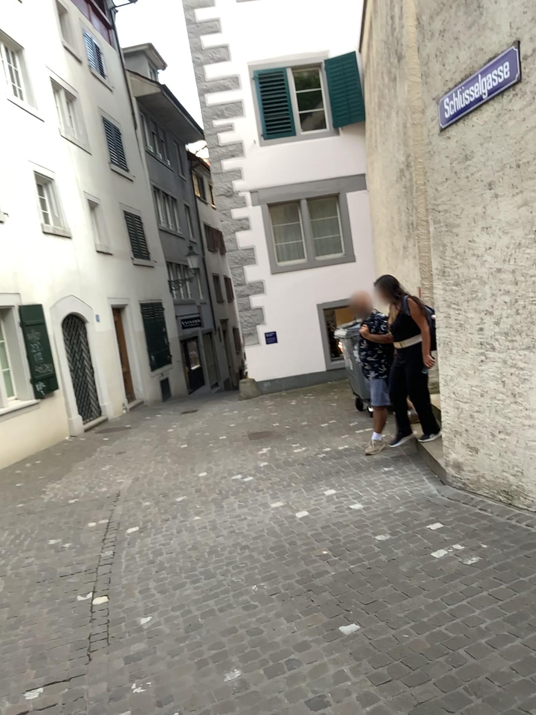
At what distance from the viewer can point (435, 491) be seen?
4.34 m

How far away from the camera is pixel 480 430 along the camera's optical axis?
392 cm

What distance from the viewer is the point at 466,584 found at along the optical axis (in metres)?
2.88

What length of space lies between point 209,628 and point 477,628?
4.40 feet

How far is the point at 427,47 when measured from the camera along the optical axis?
411 centimetres

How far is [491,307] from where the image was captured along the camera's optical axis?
368 cm

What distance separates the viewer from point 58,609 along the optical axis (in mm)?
3791

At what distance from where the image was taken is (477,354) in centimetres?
387

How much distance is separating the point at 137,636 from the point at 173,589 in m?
0.54

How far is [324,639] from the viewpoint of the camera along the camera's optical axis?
2678 millimetres

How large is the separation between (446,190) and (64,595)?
3735mm

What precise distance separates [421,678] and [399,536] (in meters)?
1.50

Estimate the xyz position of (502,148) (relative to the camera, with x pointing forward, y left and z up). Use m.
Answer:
(3.38, -1.34, 1.14)

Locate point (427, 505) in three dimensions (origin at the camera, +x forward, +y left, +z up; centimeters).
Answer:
(412, -111, -108)

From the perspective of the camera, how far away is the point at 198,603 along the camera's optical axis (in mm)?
3402

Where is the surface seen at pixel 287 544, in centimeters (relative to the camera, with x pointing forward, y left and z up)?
(401, -14, -131)
